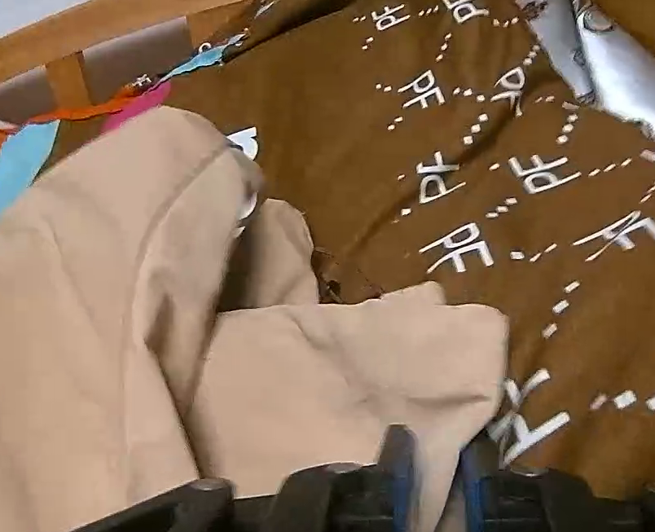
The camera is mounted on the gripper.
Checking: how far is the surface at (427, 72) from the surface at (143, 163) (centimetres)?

approx 22.2 cm

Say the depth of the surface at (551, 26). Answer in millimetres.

I'd estimate 395 mm.

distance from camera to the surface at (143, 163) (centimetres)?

The surface at (143, 163) sits about 23.5 cm away.

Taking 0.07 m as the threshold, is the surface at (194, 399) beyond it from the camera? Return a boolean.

true

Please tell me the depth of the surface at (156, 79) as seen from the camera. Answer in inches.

The surface at (156, 79) sits about 26.3 in away.

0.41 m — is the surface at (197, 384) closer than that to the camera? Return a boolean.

true

